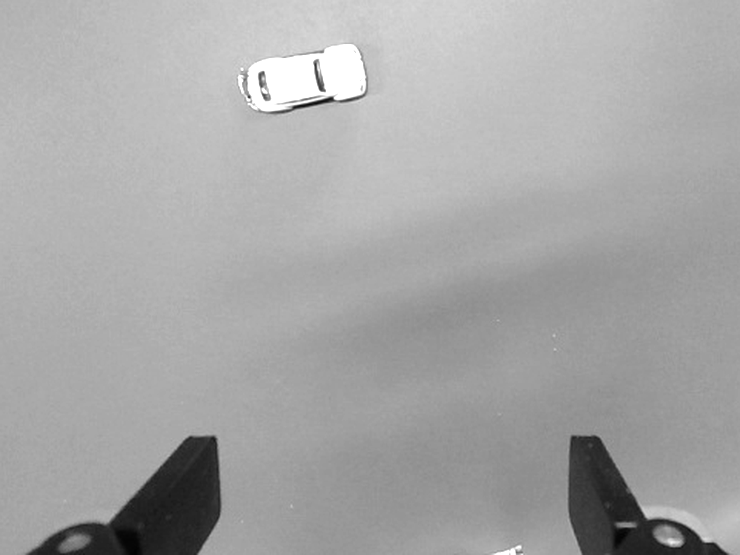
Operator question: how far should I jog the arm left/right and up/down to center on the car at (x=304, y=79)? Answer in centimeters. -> 10.5 cm to the left and 15.7 cm up
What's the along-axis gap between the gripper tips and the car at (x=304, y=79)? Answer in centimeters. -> Approx. 37.5 cm
